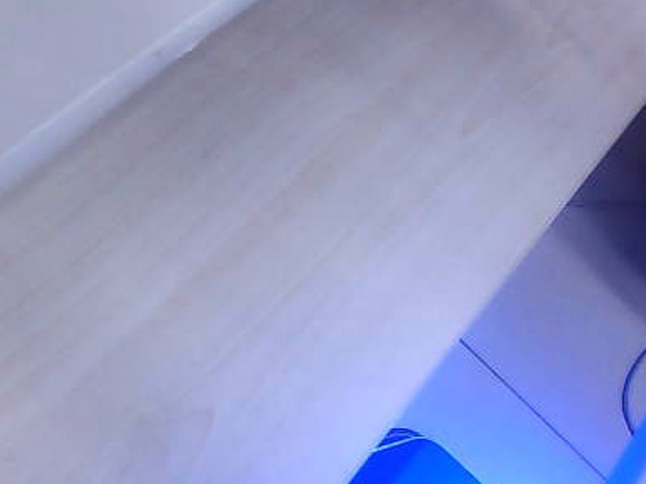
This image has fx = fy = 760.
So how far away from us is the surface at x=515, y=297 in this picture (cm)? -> About 123.9 cm
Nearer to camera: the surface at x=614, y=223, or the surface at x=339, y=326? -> The surface at x=339, y=326
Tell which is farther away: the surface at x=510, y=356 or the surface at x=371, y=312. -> The surface at x=510, y=356
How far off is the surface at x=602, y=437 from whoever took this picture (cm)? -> About 120.0 cm
